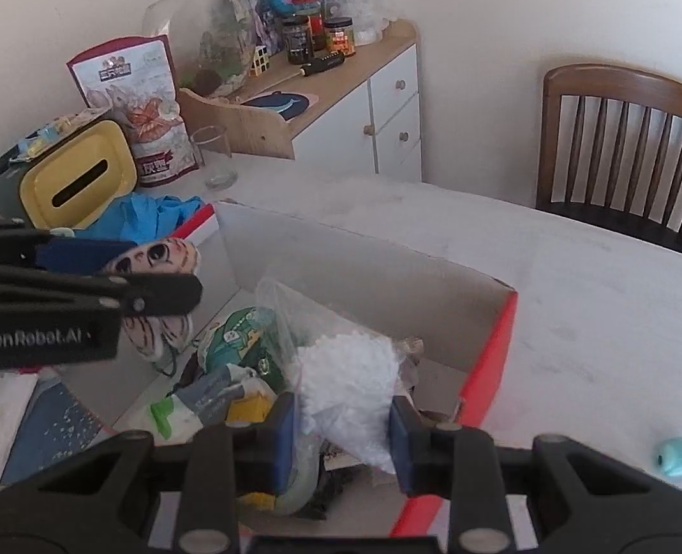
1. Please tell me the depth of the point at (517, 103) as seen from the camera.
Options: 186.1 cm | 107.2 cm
107.2 cm
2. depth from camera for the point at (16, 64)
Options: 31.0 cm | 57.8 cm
57.8 cm
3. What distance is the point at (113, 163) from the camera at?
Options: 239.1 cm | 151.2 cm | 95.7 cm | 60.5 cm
60.5 cm
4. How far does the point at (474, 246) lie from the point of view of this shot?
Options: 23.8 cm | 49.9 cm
49.9 cm
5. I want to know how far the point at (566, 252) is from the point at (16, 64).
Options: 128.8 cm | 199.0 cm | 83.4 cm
83.4 cm
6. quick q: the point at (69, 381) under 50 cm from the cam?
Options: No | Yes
Yes
